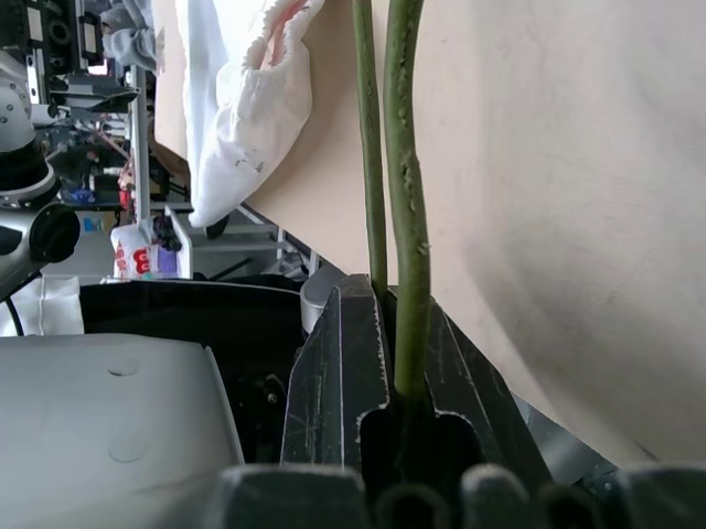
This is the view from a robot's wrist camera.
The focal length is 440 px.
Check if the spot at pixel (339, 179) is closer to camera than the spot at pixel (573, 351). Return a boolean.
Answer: False
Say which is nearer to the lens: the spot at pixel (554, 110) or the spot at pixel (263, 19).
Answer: The spot at pixel (554, 110).
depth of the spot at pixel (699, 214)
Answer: 8.4 cm.
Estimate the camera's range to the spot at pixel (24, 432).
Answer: 26.0 cm.
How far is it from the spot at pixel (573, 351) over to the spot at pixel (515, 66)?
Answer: 7.8 cm.
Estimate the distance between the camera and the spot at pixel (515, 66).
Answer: 11.8 cm.
